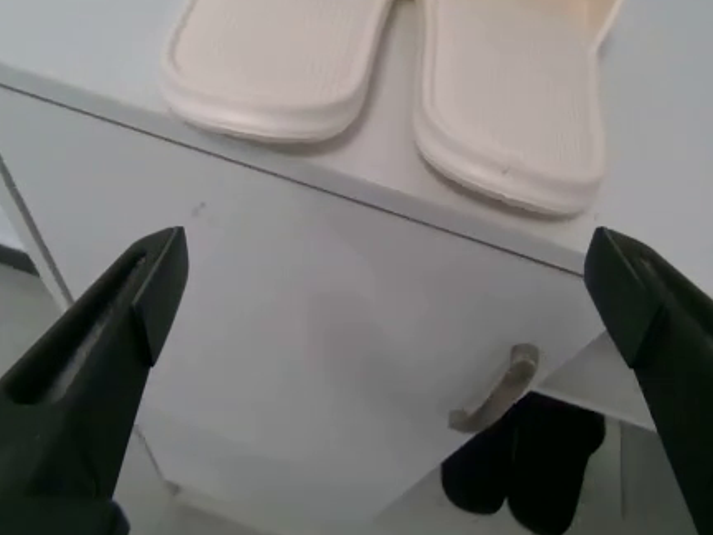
Prompt: Please report the distance between the lens and point x=94, y=344. Reply in plain English.
Response: Relative to the camera, point x=94, y=344 sits at a depth of 0.085 meters.

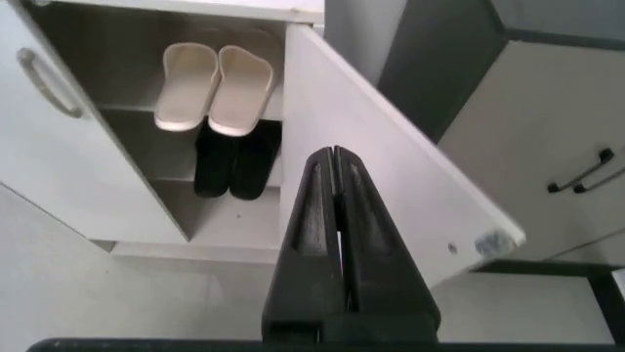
Prompt: Please report the distance between the lens and point x=198, y=149. Reply in plain English.
Response: Relative to the camera, point x=198, y=149 sits at a depth of 0.790 meters.

